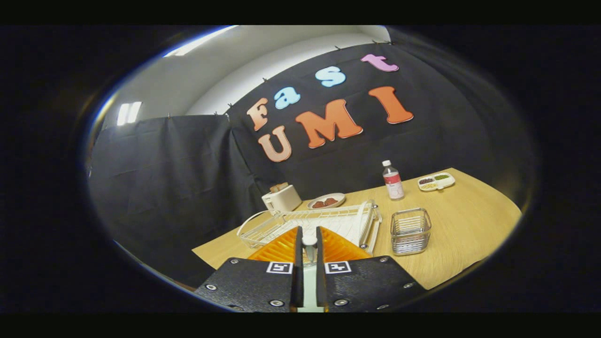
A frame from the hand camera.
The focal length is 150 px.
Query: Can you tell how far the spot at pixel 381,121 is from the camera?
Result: 65.4 cm.
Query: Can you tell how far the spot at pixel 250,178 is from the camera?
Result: 120.3 cm.
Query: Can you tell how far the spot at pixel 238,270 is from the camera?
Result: 6.2 cm.
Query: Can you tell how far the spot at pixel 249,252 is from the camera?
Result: 46.4 cm.
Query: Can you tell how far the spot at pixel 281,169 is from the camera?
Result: 102.7 cm.
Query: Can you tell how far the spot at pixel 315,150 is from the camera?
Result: 87.1 cm.
